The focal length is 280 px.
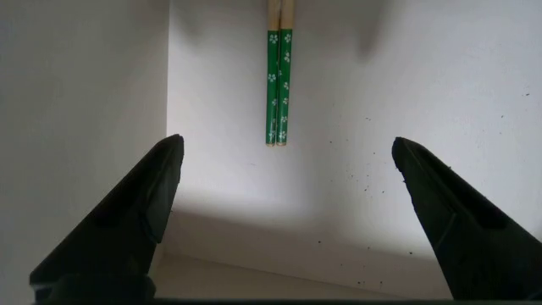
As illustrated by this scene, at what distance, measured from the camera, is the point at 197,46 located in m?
0.17

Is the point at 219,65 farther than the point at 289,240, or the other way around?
the point at 289,240

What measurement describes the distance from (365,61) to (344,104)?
0.097 feet

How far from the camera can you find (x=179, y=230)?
24.8 cm

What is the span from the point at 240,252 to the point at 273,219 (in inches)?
2.01

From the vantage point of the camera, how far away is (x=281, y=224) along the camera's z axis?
236 millimetres

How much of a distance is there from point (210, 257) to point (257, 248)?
0.05 metres

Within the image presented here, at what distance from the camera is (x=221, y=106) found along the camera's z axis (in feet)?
0.64

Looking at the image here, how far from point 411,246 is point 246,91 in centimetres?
19.1

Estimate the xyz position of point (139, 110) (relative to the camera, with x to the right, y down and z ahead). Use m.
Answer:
(-0.077, -0.024, 0.164)

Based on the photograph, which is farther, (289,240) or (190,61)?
(289,240)

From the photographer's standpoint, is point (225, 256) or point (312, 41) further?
point (225, 256)

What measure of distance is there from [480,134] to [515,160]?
3.5cm

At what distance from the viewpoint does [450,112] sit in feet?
0.59

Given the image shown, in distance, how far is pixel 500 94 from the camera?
6.77 inches

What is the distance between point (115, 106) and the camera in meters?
0.14

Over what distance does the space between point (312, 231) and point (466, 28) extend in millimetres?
178

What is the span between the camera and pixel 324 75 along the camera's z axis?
177 millimetres

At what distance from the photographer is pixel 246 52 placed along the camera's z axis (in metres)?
0.17

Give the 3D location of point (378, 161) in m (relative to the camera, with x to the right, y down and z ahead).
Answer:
(0.080, 0.007, 0.201)

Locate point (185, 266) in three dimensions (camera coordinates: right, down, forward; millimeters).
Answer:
(-76, 106, 252)
